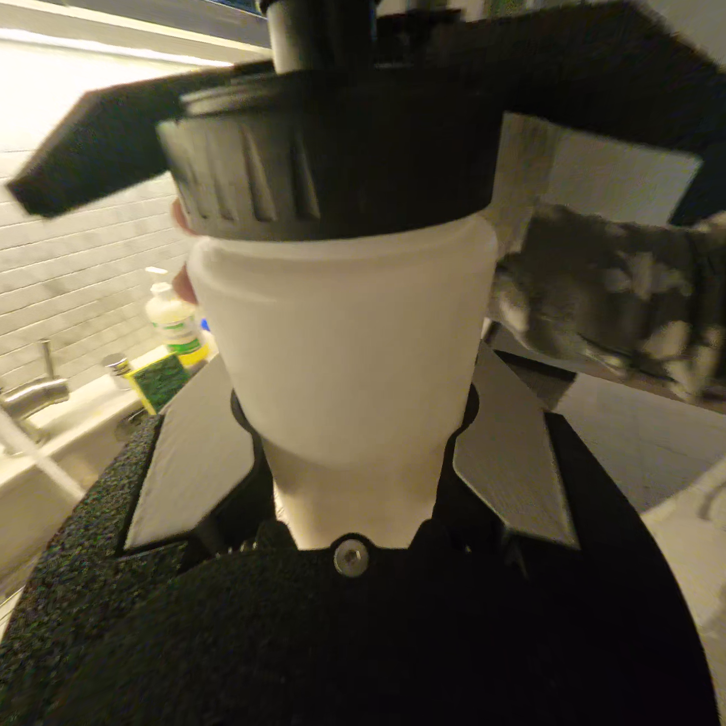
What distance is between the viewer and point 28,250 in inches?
18.25

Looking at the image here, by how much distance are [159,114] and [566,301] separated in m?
0.238

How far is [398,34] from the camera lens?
4.03 inches

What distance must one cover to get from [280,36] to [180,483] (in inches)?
3.34

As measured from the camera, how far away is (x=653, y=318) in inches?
8.27

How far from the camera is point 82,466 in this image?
0.518 meters

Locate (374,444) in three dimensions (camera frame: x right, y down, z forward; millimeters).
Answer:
(3, 19, 72)

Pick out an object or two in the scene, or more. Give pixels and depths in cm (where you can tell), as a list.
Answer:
- yellow-green sponge (157,381): 56.7 cm
- soap dispenser (172,318): 57.1 cm
- patterned sleeve (608,290)
- steel tap (35,393): 46.0 cm
- black ribbed lid (314,169): 4.3 cm
- white plastic bottle (345,334): 5.4 cm

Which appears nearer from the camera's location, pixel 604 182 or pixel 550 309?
pixel 550 309

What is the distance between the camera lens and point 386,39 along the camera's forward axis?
0.343 ft

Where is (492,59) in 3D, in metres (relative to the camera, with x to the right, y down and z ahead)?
(0.027, -0.064, 0.064)

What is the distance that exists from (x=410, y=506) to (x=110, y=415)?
0.629 metres

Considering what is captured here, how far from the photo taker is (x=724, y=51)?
3.443 feet

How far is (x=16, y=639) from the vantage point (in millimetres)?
46

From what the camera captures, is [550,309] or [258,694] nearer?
[258,694]

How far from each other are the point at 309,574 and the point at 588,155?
1776 millimetres

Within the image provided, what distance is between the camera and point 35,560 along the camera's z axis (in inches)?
19.53

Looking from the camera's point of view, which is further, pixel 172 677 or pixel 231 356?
pixel 231 356
